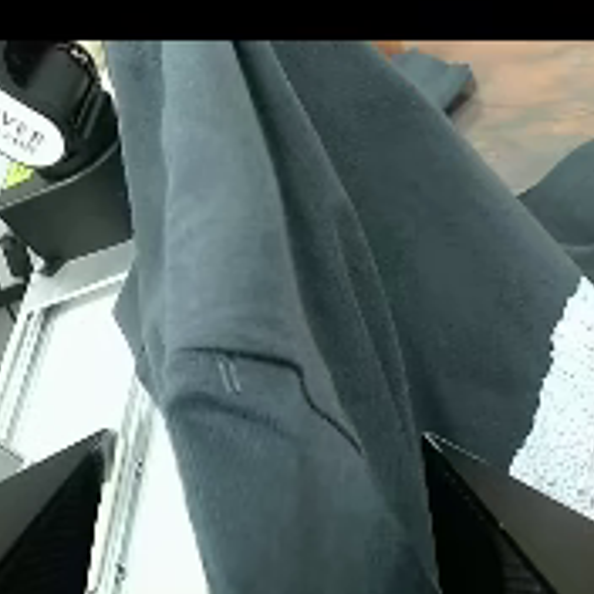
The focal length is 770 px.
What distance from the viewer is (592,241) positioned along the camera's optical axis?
429mm

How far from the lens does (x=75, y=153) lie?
59.4cm

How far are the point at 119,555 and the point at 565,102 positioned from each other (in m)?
0.407

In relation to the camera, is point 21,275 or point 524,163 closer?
point 524,163

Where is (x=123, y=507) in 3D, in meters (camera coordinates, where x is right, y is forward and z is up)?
(-0.109, 0.473, -0.132)

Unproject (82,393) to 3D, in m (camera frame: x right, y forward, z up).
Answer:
(-0.161, 0.569, -0.072)

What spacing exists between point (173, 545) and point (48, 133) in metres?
0.318

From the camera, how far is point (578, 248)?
42.3 centimetres

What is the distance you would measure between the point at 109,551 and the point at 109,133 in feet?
1.079

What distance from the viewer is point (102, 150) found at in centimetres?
60.9

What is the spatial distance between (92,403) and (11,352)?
0.402 feet

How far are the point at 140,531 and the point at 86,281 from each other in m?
0.252

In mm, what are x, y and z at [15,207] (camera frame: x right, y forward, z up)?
(-223, 613, 71)

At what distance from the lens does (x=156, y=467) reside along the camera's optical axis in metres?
0.489

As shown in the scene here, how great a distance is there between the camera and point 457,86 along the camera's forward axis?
0.596 m

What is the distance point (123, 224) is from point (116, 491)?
0.244 meters

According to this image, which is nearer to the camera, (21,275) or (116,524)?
(116,524)

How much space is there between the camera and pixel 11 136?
22.72 inches

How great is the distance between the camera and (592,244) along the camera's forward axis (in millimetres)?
425

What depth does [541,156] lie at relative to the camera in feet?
1.670
